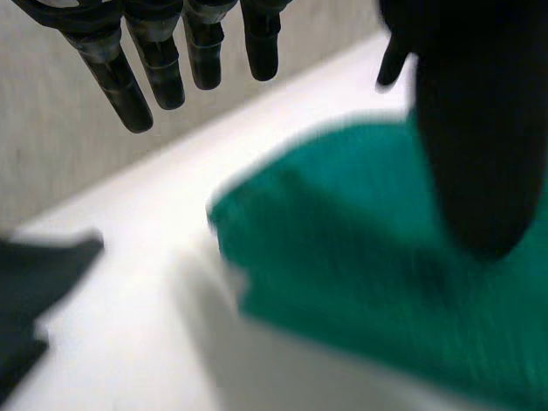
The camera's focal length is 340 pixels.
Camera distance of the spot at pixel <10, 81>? Its depth is about 51.4 cm.
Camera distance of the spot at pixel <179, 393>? Its depth is about 17.0 cm.
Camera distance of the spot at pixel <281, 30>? Its depth is about 70.1 cm.
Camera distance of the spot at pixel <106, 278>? Its depth is about 28.9 cm.
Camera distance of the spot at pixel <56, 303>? Its depth is about 27.9 cm.
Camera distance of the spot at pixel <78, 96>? Its depth is about 56.1 cm.
